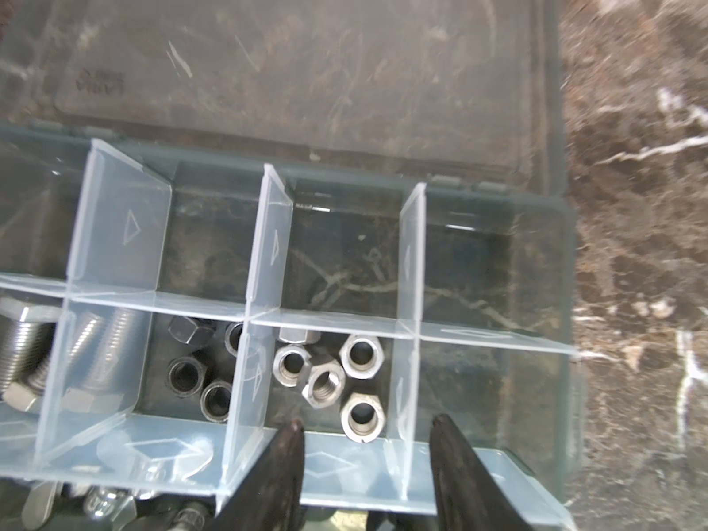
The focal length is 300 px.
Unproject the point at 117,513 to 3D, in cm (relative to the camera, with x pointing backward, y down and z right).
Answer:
(-15.9, 11.8, -12.0)

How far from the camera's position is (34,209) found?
0.189 metres

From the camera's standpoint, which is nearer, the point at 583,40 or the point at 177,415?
the point at 177,415

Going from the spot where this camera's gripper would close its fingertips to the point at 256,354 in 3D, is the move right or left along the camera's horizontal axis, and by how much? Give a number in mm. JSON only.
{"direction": "left", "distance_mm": 49}

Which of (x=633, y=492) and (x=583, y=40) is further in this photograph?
(x=583, y=40)

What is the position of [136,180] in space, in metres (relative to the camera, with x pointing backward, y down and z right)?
(-0.155, -0.040, -0.109)

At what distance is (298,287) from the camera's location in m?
0.184

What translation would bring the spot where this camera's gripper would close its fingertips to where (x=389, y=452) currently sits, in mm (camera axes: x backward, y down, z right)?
(-61, 41, 15)

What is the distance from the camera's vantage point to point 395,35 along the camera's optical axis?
0.653 ft

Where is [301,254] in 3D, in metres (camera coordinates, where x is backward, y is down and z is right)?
(-0.185, -0.006, -0.032)

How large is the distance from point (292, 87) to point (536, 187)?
17.1 centimetres

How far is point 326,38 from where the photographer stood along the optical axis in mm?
199

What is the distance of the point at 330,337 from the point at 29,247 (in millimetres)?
185

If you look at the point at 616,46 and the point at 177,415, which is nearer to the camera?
the point at 177,415

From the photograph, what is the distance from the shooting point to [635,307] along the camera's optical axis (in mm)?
185

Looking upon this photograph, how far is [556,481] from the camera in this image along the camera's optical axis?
0.435 ft

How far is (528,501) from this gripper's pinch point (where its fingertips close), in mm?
94

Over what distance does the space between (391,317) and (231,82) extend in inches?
6.85

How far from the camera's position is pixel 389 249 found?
186mm

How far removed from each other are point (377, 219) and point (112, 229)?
134mm

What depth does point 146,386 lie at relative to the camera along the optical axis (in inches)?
7.01

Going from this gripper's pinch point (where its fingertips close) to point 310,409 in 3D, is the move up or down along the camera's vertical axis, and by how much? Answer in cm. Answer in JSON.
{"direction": "down", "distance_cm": 3.0}

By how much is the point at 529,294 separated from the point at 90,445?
241 mm

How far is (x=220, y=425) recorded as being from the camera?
0.566ft
